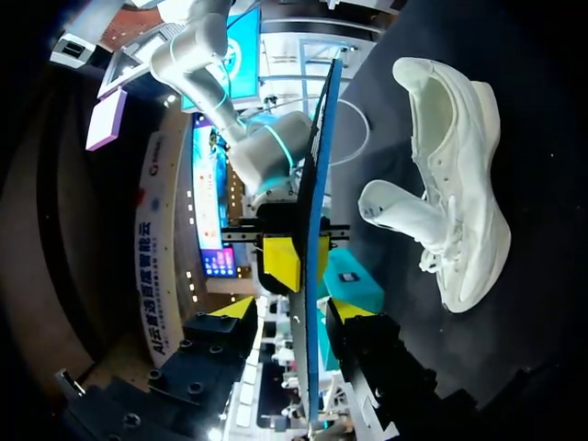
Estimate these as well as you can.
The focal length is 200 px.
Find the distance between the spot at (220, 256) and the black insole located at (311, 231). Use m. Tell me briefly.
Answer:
7.60 meters
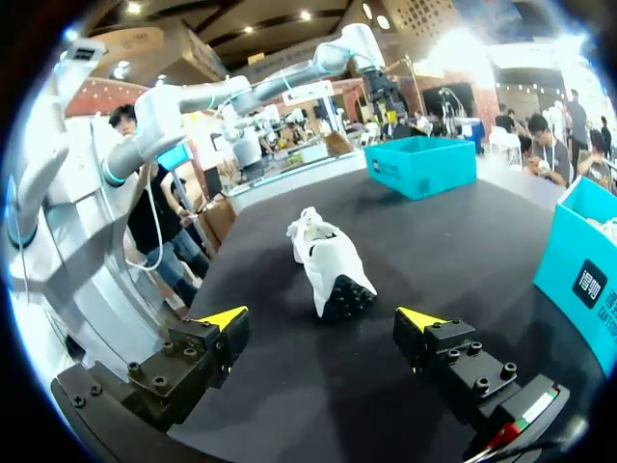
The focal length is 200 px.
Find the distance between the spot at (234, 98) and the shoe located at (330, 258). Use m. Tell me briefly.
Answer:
0.73 meters
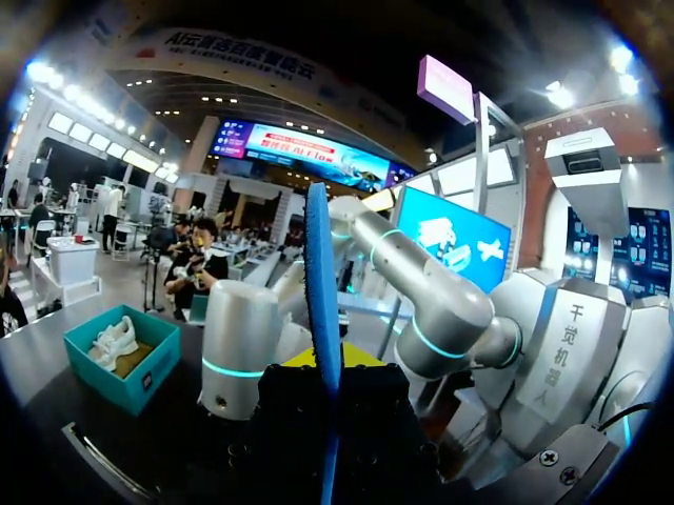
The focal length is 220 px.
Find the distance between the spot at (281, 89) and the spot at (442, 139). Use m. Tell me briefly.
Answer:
4.01 meters
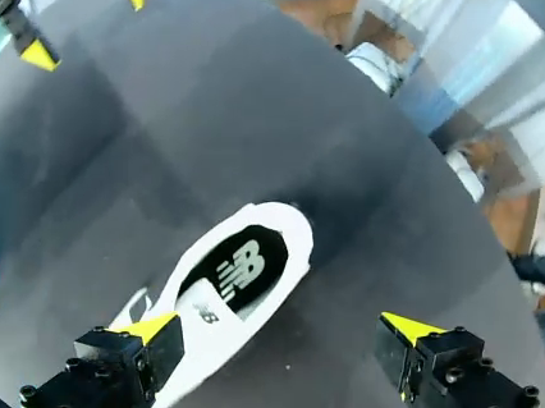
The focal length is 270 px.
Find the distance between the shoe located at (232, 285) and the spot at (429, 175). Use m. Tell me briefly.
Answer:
0.29 meters
